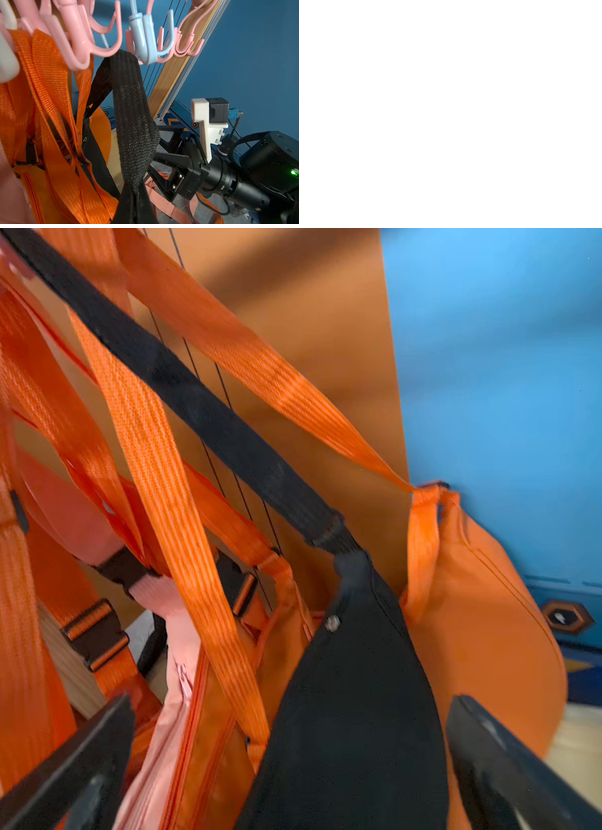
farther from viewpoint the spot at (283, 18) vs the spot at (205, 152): spot at (283, 18)
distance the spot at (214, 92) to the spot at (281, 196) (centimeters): 54
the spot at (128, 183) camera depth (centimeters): 7
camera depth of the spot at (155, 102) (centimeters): 39
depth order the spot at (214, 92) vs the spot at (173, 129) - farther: spot at (214, 92)
